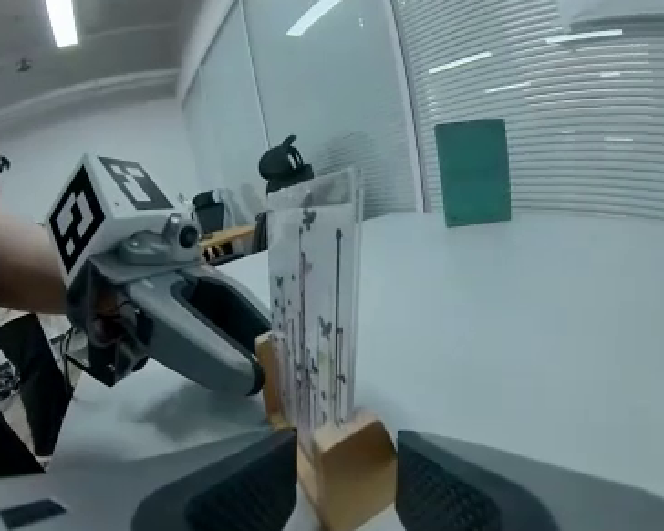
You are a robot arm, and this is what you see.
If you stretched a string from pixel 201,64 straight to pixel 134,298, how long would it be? Roughly 322.2 cm.
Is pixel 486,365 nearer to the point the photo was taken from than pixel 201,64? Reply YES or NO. YES.
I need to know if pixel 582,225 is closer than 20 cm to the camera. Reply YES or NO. NO.
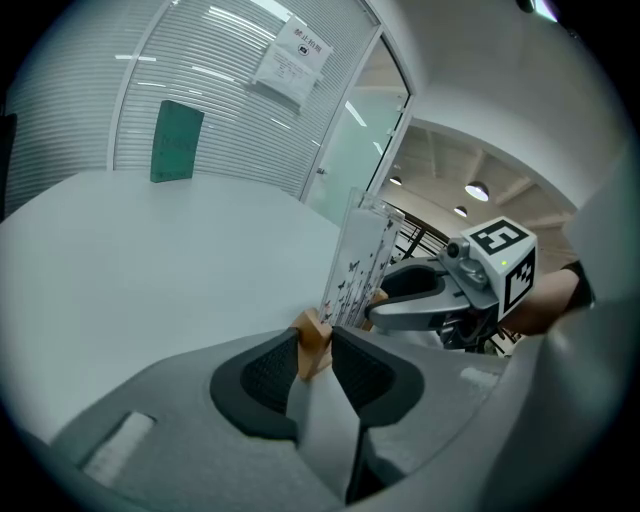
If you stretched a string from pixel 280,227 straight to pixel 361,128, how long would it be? Roughly 178.5 cm.
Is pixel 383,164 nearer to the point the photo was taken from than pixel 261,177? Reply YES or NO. NO.
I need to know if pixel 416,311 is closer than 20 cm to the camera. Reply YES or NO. YES.
